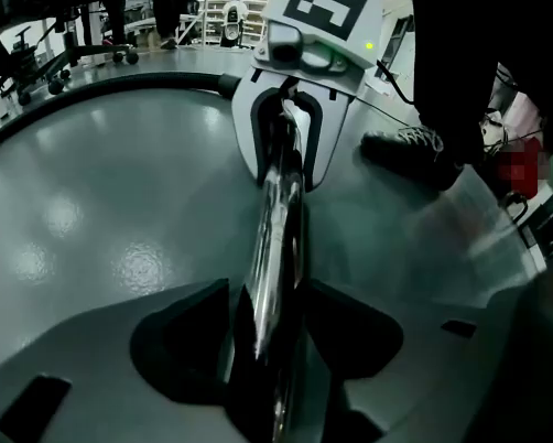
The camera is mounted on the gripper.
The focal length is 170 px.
If I'm looking through this camera, how far away is the shoe seen at (411, 154)? 0.254 metres
How far do you reckon the shoe seen at (411, 154) is from the spot at pixel (318, 154)? 0.257 metres
Is it the spot at pixel (318, 154) or the spot at pixel (210, 86) that's closer to the camera? The spot at pixel (318, 154)
which is deeper the spot at pixel (202, 125) or the spot at pixel (320, 131) The spot at pixel (202, 125)
Please estimate how far the spot at pixel (320, 131) lies from the spot at pixel (196, 169). 0.140 metres
is the spot at pixel (196, 169) nearer to camera compared to the spot at pixel (333, 78)
(yes/no) No
How far from the camera would you say the spot at pixel (120, 114) is? 0.199 metres
